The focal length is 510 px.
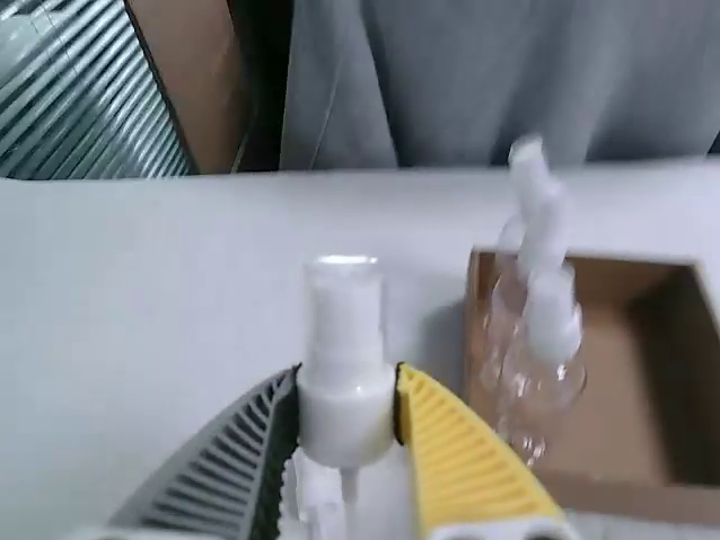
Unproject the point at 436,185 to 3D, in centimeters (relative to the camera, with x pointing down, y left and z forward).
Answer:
(-7.2, -6.5, 43.2)

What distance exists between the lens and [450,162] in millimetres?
514

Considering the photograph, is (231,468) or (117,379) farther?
(117,379)

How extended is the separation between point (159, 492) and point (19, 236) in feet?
1.497

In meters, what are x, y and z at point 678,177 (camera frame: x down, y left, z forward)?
(-0.076, -0.263, 0.422)

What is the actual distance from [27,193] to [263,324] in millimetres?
292

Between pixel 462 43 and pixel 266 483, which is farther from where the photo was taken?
pixel 462 43

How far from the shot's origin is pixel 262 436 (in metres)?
0.095

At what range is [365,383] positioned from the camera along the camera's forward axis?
11.2cm

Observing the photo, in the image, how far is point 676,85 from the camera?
0.437 meters

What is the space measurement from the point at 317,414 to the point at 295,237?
30.6cm

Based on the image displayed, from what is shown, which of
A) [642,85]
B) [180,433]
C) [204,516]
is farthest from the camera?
[642,85]

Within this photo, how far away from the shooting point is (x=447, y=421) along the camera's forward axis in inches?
3.94

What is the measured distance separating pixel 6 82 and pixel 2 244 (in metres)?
0.386

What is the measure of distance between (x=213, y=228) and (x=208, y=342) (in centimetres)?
11.2

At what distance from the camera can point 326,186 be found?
0.446 meters

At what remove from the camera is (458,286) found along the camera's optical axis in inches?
14.36

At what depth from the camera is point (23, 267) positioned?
420 mm

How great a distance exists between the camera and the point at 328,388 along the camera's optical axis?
0.111 m

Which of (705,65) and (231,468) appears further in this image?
(705,65)

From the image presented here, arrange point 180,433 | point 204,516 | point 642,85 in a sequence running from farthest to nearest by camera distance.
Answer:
point 642,85 → point 180,433 → point 204,516

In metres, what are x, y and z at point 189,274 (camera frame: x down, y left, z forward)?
(0.004, 0.133, 0.396)

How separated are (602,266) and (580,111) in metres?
0.179
